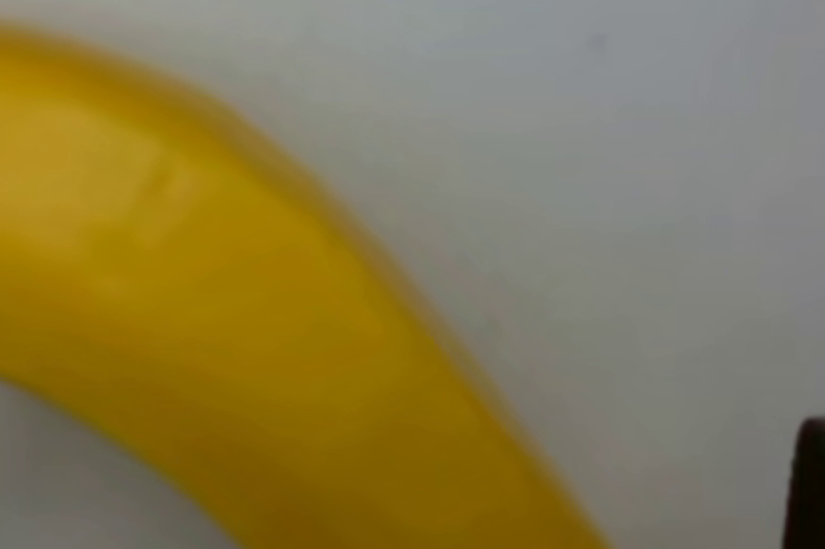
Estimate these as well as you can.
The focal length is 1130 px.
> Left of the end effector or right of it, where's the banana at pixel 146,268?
Left
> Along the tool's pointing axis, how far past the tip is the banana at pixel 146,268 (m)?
0.006 m
